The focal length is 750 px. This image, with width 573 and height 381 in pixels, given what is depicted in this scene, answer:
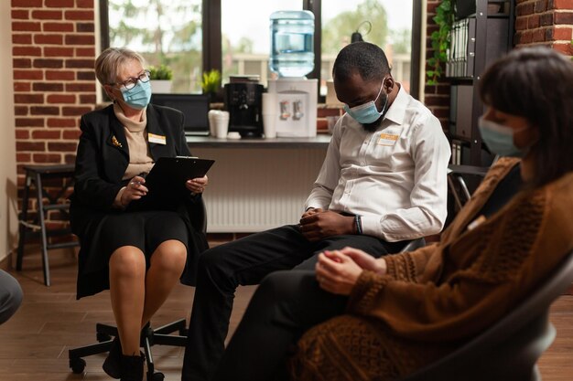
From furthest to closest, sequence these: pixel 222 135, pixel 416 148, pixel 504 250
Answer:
1. pixel 222 135
2. pixel 416 148
3. pixel 504 250

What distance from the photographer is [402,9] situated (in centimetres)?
489

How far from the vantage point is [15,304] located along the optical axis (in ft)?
7.29

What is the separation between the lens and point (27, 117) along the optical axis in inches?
181

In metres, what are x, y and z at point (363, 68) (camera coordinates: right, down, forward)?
(0.25, -0.40, 2.43)

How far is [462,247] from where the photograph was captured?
1572 millimetres

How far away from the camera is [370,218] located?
239 centimetres

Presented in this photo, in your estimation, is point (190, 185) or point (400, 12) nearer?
point (190, 185)

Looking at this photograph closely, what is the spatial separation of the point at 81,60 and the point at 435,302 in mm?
3579

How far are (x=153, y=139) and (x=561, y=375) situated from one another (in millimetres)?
1746

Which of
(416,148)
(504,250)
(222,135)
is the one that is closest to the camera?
(504,250)

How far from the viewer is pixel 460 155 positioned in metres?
4.45

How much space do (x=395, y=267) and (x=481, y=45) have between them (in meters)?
2.54

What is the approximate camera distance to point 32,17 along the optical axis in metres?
4.51

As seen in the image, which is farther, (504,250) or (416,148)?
(416,148)

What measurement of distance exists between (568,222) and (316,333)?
590mm

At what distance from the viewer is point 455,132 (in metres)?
4.57

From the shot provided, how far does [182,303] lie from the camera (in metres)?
3.66

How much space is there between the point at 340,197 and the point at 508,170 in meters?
0.90

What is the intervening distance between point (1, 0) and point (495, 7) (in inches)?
111

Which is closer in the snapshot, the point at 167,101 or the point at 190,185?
the point at 190,185

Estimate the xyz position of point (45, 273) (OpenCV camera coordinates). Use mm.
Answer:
(-1270, 439, 3938)

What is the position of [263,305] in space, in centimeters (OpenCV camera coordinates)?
(-5, 27, 173)
